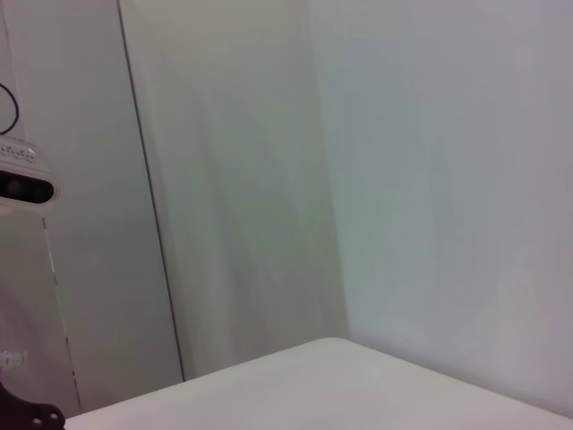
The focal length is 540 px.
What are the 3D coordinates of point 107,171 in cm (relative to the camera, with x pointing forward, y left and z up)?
(161.5, 54.8, 13.5)

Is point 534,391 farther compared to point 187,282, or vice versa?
point 187,282

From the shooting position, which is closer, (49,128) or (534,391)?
(534,391)

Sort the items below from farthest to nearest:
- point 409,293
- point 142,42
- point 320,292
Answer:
point 142,42 → point 320,292 → point 409,293

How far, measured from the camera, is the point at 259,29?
1052 millimetres

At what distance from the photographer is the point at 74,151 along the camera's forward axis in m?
1.58

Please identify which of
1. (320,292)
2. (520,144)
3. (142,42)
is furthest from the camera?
(142,42)

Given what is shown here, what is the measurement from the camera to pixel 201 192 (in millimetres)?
1381

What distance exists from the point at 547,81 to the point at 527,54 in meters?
0.03

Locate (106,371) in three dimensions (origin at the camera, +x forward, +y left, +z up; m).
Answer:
(1.600, 0.544, -0.452)

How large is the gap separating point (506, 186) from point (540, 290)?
97 millimetres

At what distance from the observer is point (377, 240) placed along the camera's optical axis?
658 mm

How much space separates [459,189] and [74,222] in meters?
1.30

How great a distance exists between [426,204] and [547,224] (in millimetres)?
137

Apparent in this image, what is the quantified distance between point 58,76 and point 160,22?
381 mm

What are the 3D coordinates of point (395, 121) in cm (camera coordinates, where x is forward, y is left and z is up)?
(60.0, -11.3, 10.6)

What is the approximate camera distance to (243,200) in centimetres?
120.9

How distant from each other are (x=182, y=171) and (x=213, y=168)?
0.19 m

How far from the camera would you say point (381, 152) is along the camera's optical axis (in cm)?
62.6

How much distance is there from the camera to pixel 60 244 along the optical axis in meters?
1.56

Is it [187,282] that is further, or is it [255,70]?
[187,282]

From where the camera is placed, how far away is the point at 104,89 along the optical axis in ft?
5.33

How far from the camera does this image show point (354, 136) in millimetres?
663
